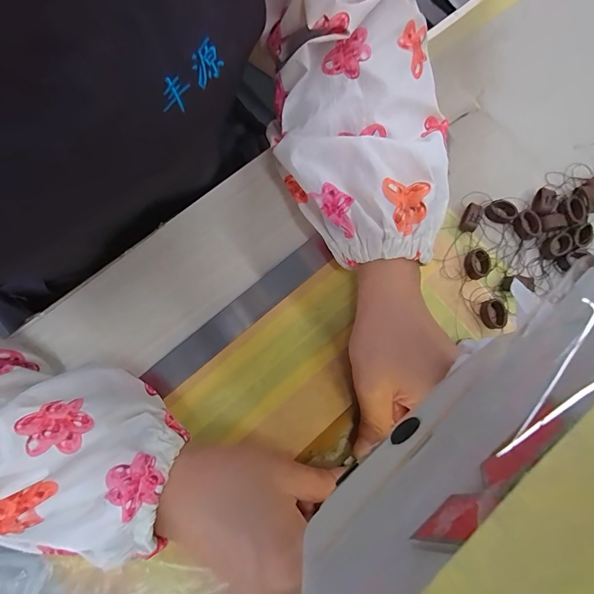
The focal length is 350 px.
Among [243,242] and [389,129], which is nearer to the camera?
[389,129]

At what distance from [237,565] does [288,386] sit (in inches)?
4.04

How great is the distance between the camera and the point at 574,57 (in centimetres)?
52.7

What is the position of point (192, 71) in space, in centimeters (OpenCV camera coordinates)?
(-4.9, -10.6, 16.4)

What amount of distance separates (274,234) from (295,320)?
67 mm

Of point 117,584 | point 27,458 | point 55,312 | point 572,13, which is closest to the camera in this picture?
point 27,458

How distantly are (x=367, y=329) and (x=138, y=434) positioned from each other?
0.437 feet

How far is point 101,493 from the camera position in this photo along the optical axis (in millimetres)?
156

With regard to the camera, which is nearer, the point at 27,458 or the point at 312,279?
the point at 27,458

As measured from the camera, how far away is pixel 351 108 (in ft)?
0.70

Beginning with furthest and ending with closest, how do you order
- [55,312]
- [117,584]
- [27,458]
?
[55,312] > [117,584] > [27,458]

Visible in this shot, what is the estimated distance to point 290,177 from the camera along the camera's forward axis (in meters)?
0.24

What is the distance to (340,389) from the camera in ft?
0.80

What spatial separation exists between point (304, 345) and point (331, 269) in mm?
59

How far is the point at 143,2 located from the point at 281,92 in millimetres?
115

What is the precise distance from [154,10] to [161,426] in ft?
0.61

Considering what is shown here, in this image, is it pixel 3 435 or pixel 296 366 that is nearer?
pixel 3 435

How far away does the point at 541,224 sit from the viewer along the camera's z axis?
264 mm

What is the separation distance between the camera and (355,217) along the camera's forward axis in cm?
20.3

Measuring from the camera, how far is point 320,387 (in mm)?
243

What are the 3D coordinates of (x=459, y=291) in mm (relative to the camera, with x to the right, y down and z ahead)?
(119, -4, 261)

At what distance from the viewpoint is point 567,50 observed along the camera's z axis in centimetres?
53.5

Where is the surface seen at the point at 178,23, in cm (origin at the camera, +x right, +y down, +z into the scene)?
(-5.0, -11.5, 14.8)
